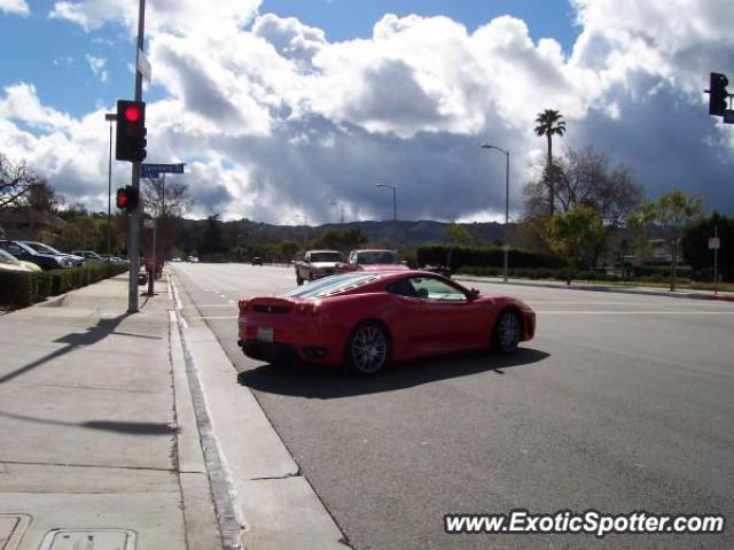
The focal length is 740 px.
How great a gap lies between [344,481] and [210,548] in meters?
1.36

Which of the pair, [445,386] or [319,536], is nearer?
[319,536]

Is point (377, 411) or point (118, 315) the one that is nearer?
point (377, 411)

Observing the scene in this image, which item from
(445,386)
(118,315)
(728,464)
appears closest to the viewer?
(728,464)

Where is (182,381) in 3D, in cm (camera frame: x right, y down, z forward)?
(-218, 126, 879)

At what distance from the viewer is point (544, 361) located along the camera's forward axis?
33.7 ft

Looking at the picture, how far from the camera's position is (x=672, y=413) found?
7.12m

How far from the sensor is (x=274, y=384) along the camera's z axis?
28.7 ft

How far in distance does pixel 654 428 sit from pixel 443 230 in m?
73.0

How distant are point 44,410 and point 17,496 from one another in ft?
7.96

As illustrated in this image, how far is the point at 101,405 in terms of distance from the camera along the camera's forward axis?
23.6ft

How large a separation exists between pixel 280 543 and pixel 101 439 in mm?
2511

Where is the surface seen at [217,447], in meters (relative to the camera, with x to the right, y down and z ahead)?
(-1.22, 1.40, 6.04)

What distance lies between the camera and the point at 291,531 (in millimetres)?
4332

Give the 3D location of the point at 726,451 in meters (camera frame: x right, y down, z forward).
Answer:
(2.84, 1.39, 5.86)

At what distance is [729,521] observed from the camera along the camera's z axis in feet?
14.5

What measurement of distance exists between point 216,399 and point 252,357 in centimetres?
153

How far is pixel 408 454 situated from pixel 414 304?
12.7 ft

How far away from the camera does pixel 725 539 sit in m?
4.21

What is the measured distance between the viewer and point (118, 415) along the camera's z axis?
22.6ft

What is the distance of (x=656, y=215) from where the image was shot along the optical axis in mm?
39938

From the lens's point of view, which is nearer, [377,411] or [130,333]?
[377,411]

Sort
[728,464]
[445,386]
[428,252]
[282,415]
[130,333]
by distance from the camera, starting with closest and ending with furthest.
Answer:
[728,464], [282,415], [445,386], [130,333], [428,252]
